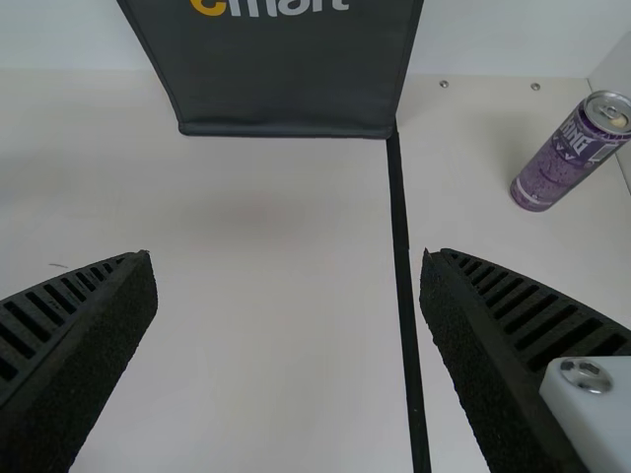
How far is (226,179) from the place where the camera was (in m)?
0.508

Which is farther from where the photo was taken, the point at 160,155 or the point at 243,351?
the point at 160,155

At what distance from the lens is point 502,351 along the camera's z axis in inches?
2.88

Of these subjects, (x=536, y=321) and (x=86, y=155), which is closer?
(x=536, y=321)

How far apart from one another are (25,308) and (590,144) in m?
0.451

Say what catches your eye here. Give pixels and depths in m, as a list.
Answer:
- purple can [572, 154]: 0.392 m
- black strip [401, 246]: 0.471 m

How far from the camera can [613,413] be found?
55 mm

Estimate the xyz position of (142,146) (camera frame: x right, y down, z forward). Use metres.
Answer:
(-0.239, -0.123, 0.530)

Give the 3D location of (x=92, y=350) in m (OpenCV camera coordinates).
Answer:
(-0.047, 0.024, 0.080)

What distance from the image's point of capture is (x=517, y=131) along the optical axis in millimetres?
549

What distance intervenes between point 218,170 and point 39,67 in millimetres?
350

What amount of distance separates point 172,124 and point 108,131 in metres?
0.088

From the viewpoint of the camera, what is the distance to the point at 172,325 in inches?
16.82

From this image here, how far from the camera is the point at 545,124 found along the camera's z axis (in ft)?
1.822

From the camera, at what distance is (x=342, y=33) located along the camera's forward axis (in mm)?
397

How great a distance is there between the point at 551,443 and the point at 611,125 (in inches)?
16.26

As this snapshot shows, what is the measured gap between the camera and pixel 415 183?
509 millimetres

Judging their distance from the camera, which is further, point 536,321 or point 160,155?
point 160,155
